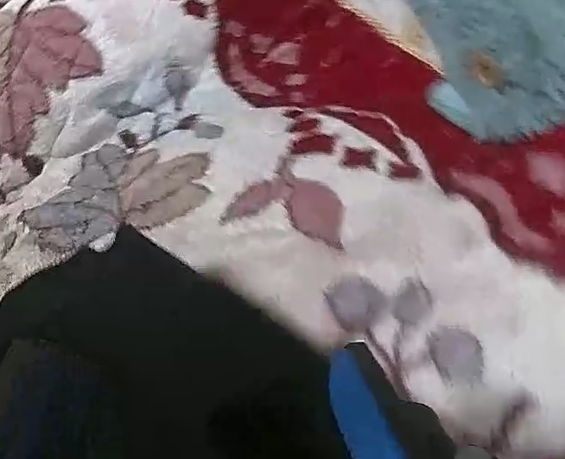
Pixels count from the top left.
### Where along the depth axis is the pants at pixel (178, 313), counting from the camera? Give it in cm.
Estimated at 19.5 centimeters.

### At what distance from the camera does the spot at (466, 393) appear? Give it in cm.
Approximately 19.8 centimeters.

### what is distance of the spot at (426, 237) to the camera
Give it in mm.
Estimated at 246 millimeters.

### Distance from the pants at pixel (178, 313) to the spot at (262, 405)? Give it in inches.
Looks like 1.9 inches.

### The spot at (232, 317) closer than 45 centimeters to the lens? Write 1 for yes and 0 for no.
1

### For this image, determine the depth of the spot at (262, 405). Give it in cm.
Approximately 17.3 centimeters.

